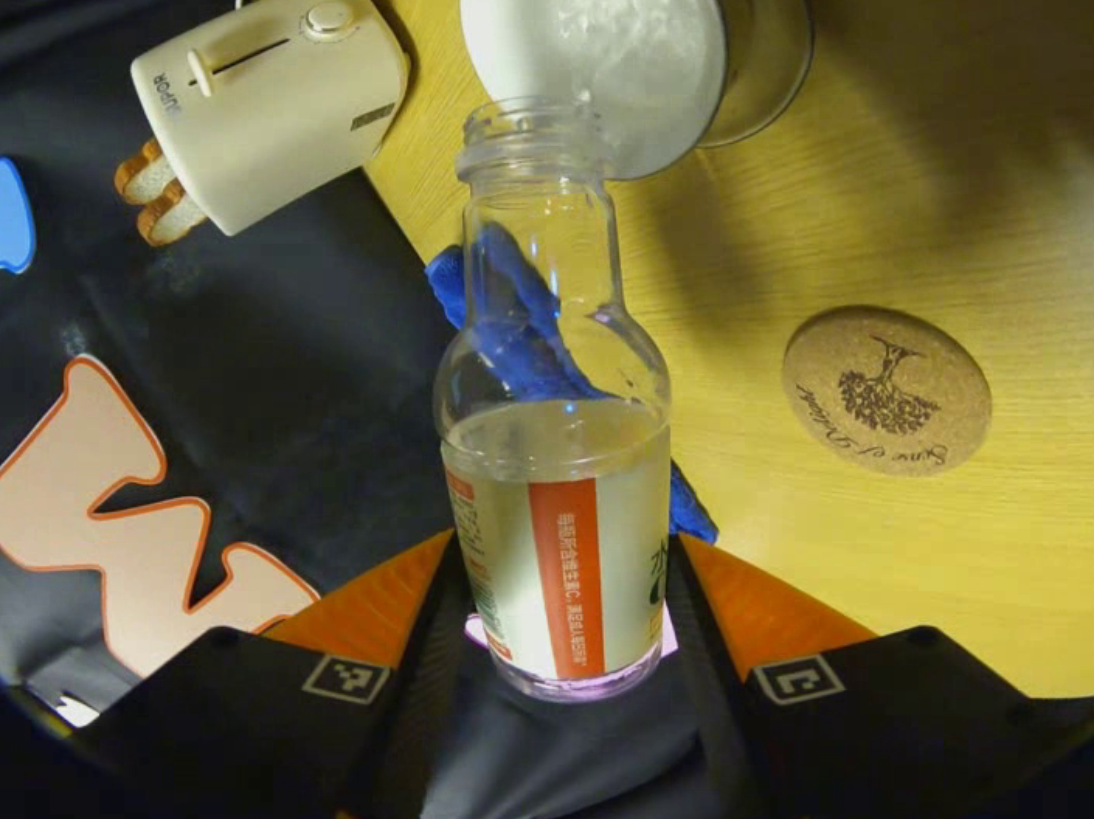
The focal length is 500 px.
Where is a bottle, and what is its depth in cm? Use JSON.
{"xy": [553, 371], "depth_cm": 10.0}
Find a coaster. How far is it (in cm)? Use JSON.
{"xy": [885, 382], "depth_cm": 17.2}
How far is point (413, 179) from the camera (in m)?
0.382
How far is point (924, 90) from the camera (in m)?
0.094
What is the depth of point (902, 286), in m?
0.144
